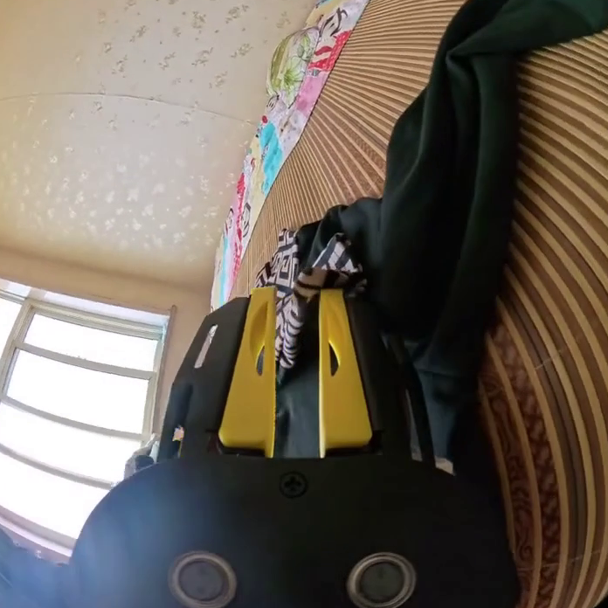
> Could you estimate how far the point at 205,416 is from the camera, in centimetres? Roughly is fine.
6 cm.
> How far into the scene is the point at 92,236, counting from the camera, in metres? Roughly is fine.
1.34 m.
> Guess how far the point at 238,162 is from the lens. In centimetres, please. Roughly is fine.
115 cm.
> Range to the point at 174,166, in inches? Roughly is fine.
43 in.
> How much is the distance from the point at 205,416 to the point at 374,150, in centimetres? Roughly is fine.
25 cm.
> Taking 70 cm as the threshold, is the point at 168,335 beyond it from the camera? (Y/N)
Y.
